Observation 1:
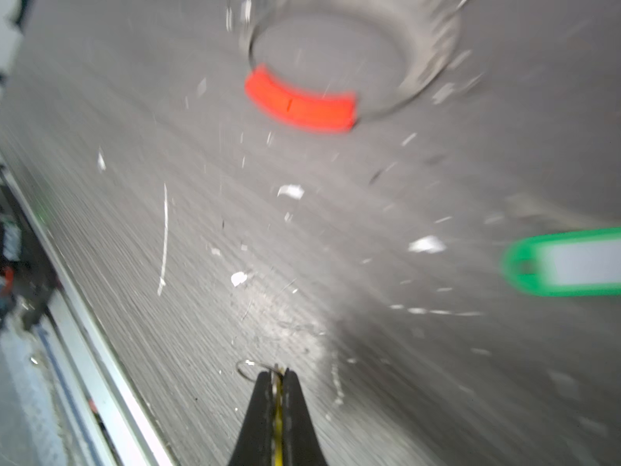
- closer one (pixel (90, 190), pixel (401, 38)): pixel (401, 38)
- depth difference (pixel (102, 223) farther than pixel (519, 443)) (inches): 4.1
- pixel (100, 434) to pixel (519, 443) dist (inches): 10.5
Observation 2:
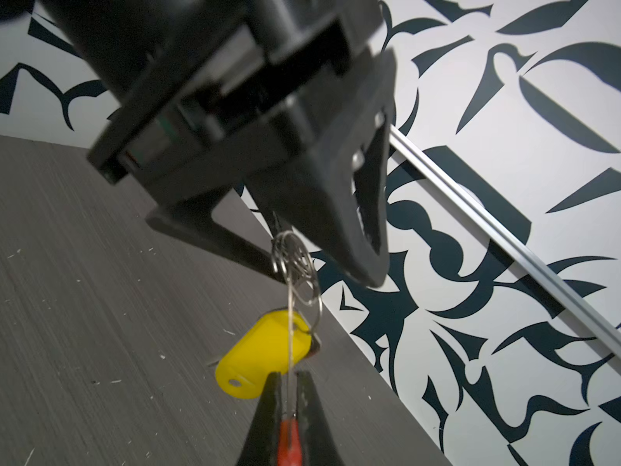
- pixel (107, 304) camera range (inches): 12.5
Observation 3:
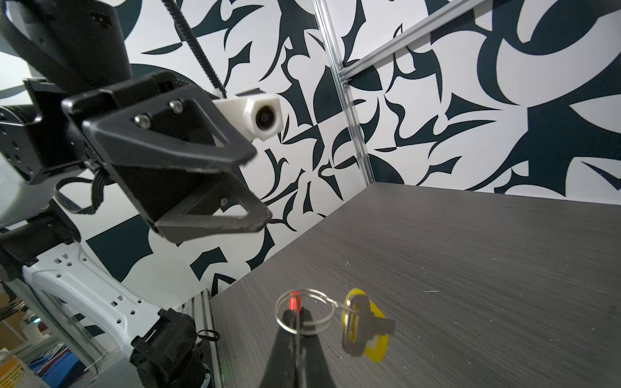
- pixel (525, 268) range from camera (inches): 13.9
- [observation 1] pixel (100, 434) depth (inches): 7.3
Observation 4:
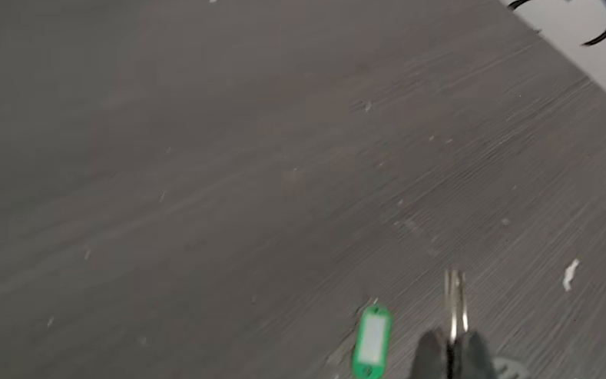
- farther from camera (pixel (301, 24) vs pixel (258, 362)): pixel (301, 24)
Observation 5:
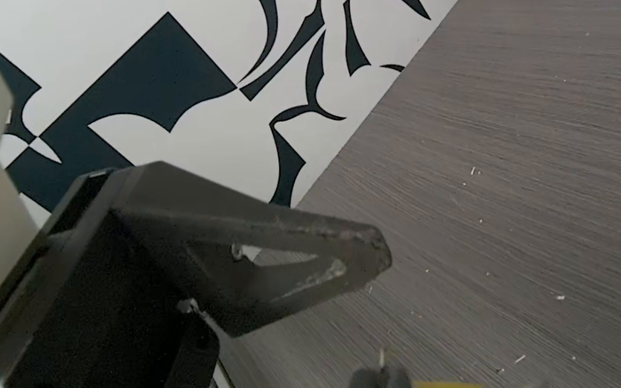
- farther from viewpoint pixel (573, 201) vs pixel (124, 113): pixel (124, 113)
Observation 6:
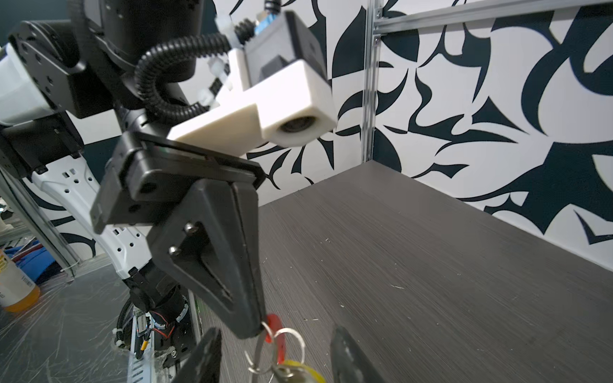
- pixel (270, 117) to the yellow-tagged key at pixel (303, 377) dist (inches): 4.5
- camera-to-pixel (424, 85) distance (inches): 29.1
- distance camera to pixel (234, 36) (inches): 4.9
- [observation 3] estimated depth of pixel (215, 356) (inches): 17.7
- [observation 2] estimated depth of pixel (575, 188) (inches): 22.0
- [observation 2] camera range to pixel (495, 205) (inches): 23.8
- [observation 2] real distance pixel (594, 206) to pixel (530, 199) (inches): 3.7
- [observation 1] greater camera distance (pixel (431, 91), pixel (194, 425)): pixel (194, 425)
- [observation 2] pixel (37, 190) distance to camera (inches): 13.6
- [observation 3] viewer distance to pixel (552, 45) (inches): 15.5
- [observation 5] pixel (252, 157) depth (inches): 30.5
